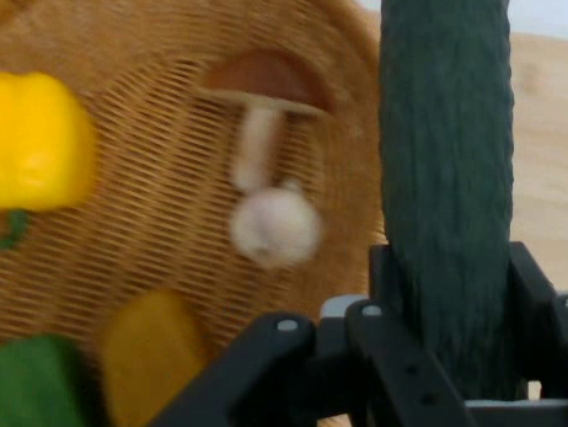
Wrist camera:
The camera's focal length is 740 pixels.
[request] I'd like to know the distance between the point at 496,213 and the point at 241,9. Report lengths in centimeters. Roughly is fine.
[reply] ~34 centimeters
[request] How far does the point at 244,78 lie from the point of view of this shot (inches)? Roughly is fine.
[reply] I'd estimate 16 inches.
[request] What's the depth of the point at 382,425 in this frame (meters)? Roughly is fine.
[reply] 0.12 meters, roughly.
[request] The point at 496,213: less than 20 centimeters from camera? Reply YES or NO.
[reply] YES.
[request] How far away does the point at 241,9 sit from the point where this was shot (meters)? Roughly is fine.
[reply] Roughly 0.47 meters.
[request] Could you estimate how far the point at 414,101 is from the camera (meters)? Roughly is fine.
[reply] That's 0.17 meters.
